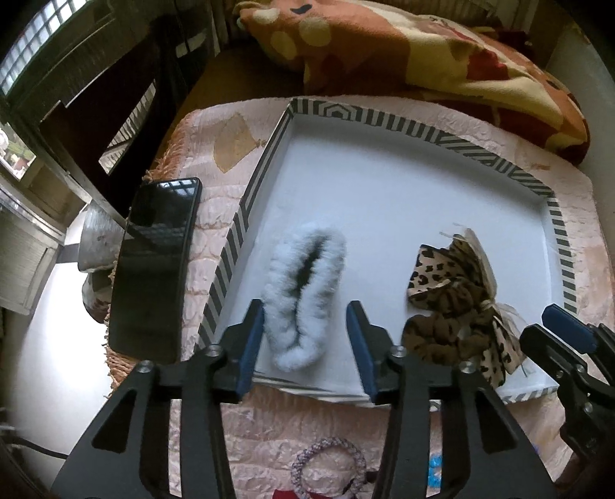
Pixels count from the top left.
Euclidean distance point [329, 421] to point [357, 85] (centimeters) = 30.6
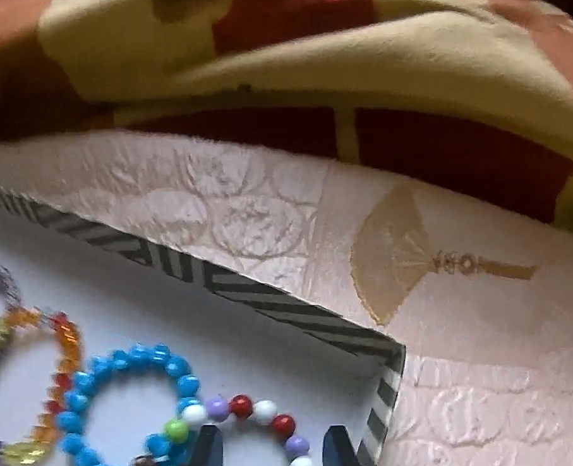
Euclidean distance point [546, 227] to point [341, 312] (centimeters) = 14.3
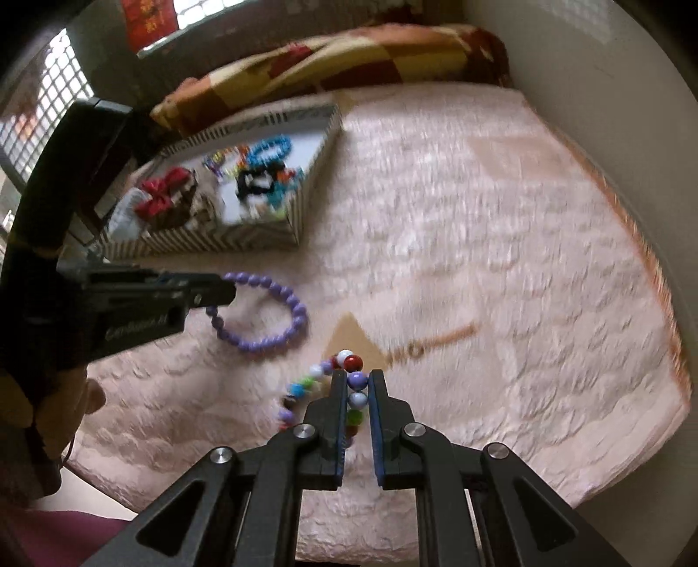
Euclidean distance point [492, 437] to point [332, 261] (centimeters) = 16.6
